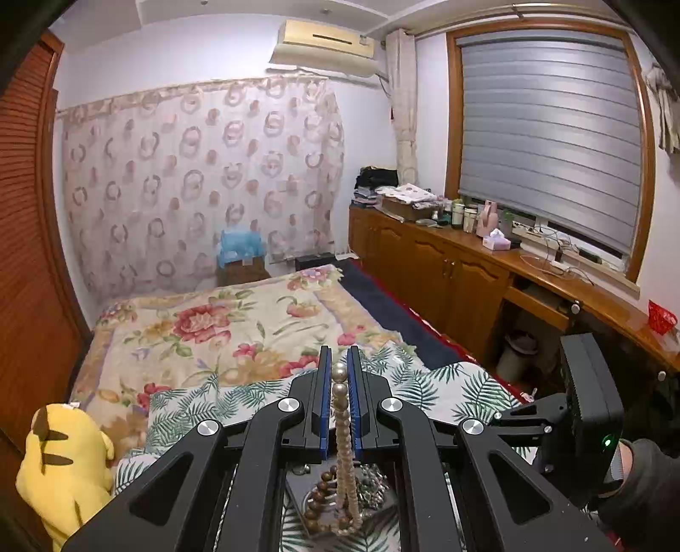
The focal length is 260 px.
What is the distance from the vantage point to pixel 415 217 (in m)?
1.676

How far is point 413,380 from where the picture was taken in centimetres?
44.4

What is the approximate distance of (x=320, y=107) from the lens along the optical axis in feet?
5.653

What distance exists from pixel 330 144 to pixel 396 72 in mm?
882

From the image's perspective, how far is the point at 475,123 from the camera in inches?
55.86

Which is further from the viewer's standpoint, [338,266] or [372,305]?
[338,266]

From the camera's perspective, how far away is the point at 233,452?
61mm

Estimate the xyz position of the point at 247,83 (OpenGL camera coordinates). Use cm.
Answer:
(-67.5, 151.6, -138.9)

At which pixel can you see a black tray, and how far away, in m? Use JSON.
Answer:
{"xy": [298, 494], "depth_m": 0.252}

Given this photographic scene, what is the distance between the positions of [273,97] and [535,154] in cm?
186.4

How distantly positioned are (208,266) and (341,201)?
1.250 m

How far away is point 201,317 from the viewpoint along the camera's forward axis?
105.1 centimetres

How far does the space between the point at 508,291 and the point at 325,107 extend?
6.126 ft

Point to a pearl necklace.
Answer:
[344, 428]

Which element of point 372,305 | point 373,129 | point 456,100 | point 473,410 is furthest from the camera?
point 373,129

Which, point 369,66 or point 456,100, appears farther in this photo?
point 369,66

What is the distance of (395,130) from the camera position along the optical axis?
186.1cm

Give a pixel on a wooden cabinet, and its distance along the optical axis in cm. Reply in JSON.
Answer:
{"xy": [446, 263], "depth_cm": 147.2}

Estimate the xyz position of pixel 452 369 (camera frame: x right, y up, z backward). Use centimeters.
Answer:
(21.9, -15.6, -45.7)

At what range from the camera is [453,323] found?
1.505m
